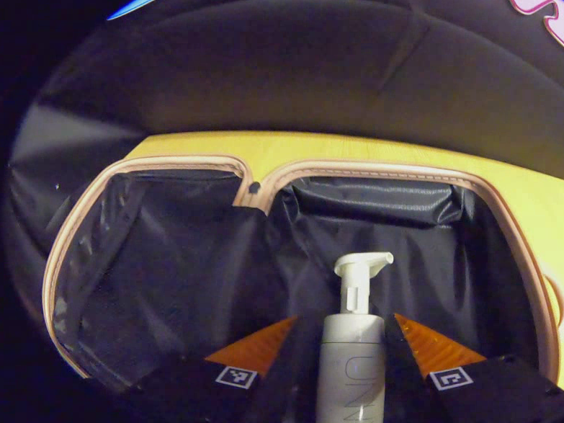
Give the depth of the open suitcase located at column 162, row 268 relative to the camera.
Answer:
~18.0 centimetres
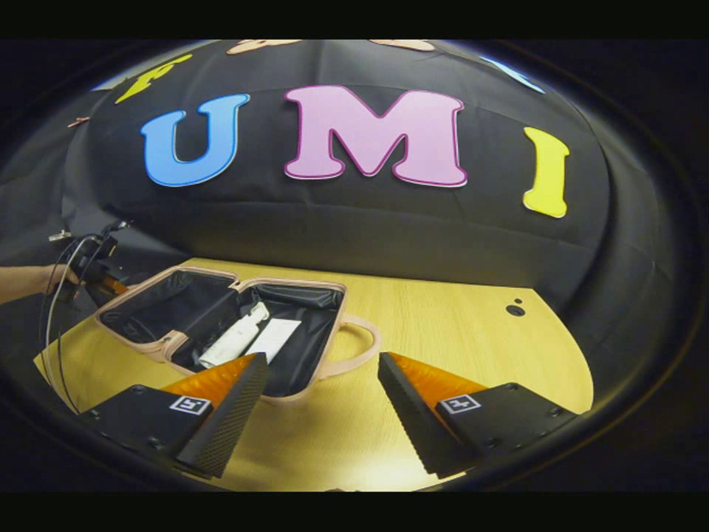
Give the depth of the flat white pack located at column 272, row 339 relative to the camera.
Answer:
~38.2 centimetres
